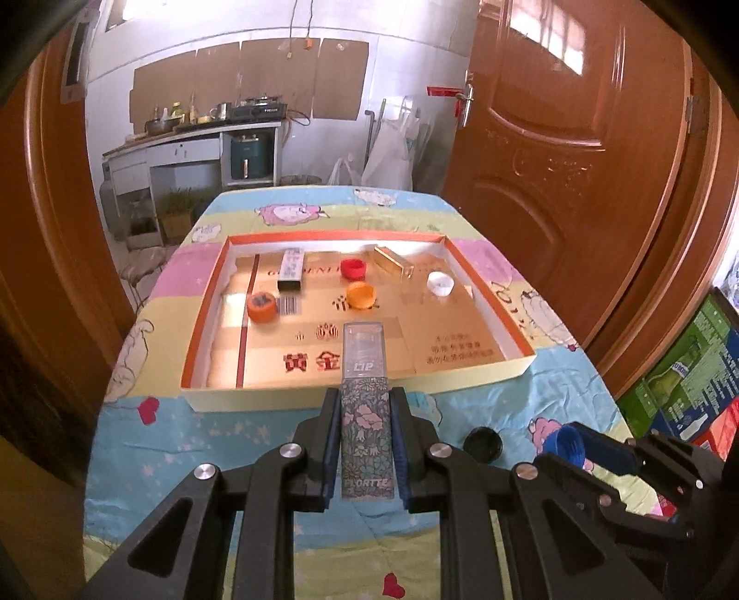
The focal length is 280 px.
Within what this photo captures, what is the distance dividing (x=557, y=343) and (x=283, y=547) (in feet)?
1.195

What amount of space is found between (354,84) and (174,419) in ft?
7.191

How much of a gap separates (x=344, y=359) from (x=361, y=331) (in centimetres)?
1.6

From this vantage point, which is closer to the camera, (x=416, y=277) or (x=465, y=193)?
(x=416, y=277)

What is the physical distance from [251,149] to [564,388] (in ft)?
5.934

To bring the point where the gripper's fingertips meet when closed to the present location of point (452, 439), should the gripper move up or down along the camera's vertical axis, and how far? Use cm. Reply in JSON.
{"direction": "down", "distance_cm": 5.5}

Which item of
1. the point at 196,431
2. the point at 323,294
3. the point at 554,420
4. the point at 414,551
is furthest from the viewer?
the point at 323,294

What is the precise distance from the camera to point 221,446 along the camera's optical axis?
0.170 meters

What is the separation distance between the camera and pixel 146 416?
0.549 ft

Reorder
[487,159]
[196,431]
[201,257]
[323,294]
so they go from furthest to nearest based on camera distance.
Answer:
1. [487,159]
2. [201,257]
3. [323,294]
4. [196,431]

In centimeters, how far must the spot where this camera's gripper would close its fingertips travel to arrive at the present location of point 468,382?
13.2

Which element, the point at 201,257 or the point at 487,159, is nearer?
the point at 201,257

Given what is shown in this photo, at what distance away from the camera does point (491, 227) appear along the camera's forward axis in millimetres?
818

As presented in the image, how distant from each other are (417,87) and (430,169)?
2.795 feet

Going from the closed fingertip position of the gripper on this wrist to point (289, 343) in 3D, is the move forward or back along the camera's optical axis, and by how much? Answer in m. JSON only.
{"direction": "forward", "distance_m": 0.116}

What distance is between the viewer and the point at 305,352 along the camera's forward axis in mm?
242

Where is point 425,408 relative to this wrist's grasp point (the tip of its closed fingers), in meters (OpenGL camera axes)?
(0.045, -0.031, -0.078)

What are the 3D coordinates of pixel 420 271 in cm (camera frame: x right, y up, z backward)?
(6.7, 6.5, -35.1)

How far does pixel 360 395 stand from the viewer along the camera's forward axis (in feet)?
0.374

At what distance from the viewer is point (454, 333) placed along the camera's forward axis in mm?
282

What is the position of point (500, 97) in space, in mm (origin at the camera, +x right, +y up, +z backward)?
(426, 720, -612)

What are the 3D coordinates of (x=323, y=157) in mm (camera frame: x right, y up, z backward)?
(-314, 1191, -1774)

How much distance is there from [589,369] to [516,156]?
2.211 ft

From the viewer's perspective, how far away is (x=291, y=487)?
6.9cm

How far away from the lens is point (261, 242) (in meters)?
0.334

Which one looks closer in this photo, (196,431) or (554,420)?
(196,431)

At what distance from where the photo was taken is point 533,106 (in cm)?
50.9
